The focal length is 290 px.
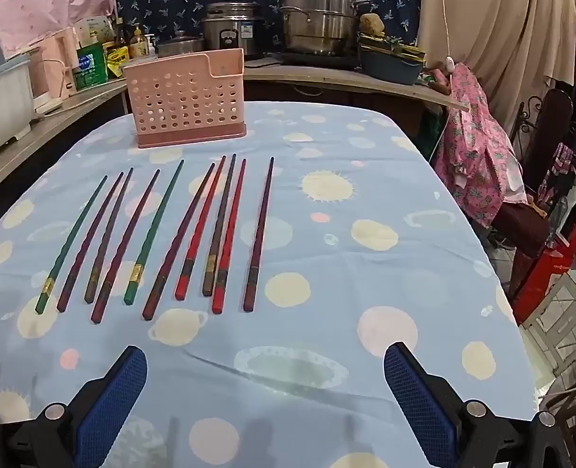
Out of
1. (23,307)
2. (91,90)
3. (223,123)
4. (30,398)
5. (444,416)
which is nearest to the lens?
(444,416)

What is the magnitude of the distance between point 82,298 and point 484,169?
1162mm

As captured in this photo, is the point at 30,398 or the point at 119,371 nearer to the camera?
the point at 119,371

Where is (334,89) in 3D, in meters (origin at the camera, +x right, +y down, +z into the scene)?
(0.156, -0.469, 0.865)

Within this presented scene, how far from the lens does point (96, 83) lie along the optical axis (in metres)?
0.754

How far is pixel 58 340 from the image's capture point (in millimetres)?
174

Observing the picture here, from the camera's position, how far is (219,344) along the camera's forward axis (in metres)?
0.188

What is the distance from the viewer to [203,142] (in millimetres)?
437

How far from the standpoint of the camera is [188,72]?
1.227ft

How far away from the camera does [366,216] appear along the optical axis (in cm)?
30.3

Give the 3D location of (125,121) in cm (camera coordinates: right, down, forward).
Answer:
(-36.6, -27.3, 57.2)

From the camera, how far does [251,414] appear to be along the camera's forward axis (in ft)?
0.497

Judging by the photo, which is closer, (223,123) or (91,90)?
(223,123)

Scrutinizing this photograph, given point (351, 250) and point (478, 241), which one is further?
point (478, 241)

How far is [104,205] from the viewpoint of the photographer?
1.017 feet

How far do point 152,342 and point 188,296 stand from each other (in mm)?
49

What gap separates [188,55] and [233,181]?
21.9cm

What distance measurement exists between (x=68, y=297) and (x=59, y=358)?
0.210ft

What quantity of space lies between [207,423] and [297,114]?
0.548m

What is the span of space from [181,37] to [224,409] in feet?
3.984

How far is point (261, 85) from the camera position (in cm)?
84.0

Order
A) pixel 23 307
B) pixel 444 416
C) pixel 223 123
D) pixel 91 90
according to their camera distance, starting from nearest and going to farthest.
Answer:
pixel 444 416 < pixel 23 307 < pixel 223 123 < pixel 91 90

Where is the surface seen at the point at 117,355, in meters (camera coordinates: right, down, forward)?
(-0.123, 0.085, 0.173)
